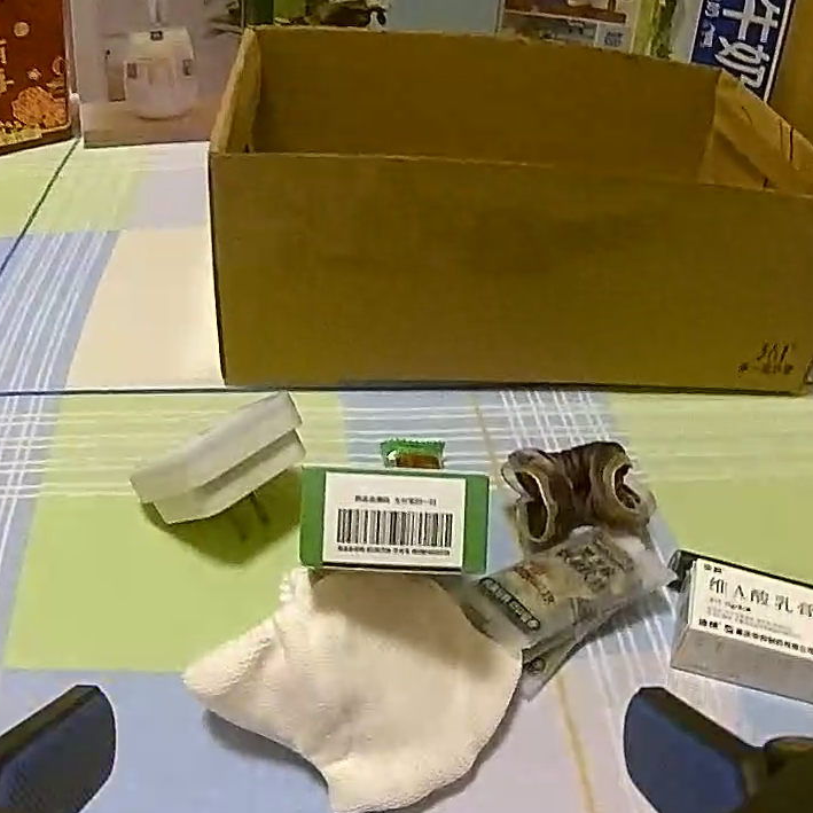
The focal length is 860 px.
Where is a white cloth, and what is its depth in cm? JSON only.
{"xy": [370, 674], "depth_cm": 27.4}
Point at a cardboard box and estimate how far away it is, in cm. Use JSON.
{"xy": [428, 209], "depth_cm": 37.4}
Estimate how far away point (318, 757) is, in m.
0.275
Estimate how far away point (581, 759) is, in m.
0.301
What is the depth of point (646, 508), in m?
0.361
